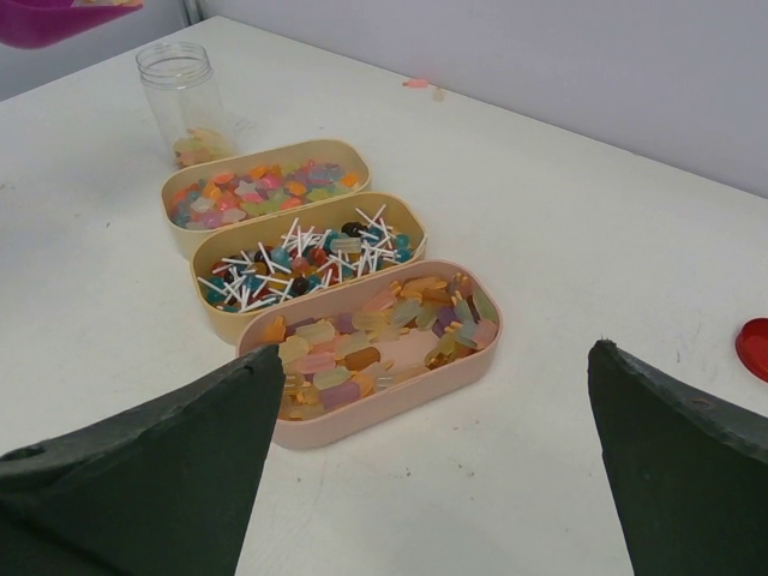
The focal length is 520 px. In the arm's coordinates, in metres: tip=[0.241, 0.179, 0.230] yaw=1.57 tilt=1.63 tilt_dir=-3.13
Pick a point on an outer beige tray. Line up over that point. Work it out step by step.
Outer beige tray: pixel (316, 432)
Spot straight below the gripper: (418, 570)
Error right in the picture: about -0.069 m
Error up in the picture: about 0.073 m
Picture right, in the arm's axes = (cos(yaw), sin(yaw)) = (cos(1.57), sin(1.57)) = (0.001, 1.000)
Picture up, in the arm's axes = (-sin(yaw), cos(yaw)) = (-1.000, 0.001)
Move = error right * picture right + error up * picture up = -0.069 * (0.001, 1.000) + 0.073 * (-1.000, 0.001) = (-0.073, -0.069) m
Target = tip + move = (0.241, 0.179) + (-0.073, -0.069) = (0.168, 0.110) m
Distance to move = sqrt((-0.073)^2 + (-0.069)^2) = 0.100 m
Already lined up (within 0.02 m)? 0.100 >= 0.02, so no
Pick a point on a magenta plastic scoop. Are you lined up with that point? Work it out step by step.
Magenta plastic scoop: pixel (19, 33)
Spot straight below the gripper: (418, 570)
Error right in the picture: about -0.286 m
Error up in the picture: about 0.279 m
Picture right, in the arm's axes = (cos(yaw), sin(yaw)) = (cos(1.57), sin(1.57)) = (0.001, 1.000)
Picture up, in the arm's axes = (-sin(yaw), cos(yaw)) = (-1.000, 0.001)
Move = error right * picture right + error up * picture up = -0.286 * (0.001, 1.000) + 0.279 * (-1.000, 0.001) = (-0.279, -0.286) m
Target = tip + move = (0.241, 0.179) + (-0.279, -0.286) = (-0.038, -0.107) m
Distance to move = sqrt((-0.279)^2 + (-0.286)^2) = 0.400 m
Lined up (within 0.02 m)? 0.400 >= 0.02, so no
